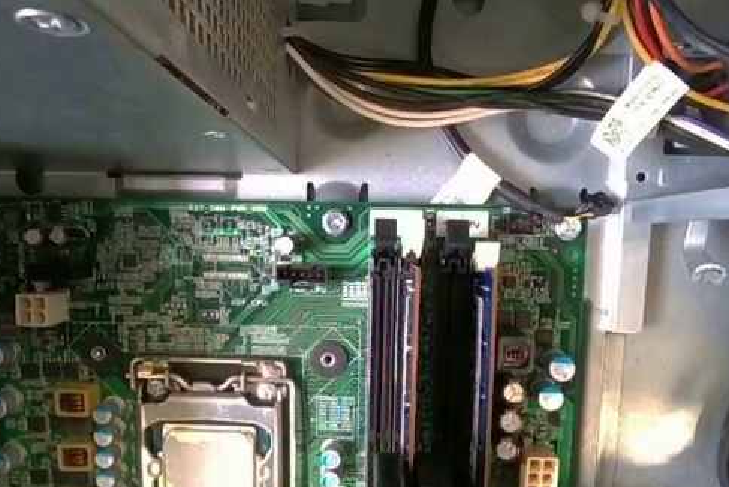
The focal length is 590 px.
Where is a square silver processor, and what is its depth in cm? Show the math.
Location: (208, 460)
Edge pixels: (162, 473), (256, 473)
Size in pixels = 256 - 162 = 94 px
True size ~ 3.1 cm
Depth = focal length * true size / size in pixels = 590 * 3.1 / 94 = 19.5 cm
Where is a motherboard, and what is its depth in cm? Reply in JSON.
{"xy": [123, 378], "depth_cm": 19.2}
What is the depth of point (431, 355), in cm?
16.4
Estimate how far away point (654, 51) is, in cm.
14.6
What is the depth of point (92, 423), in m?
0.192
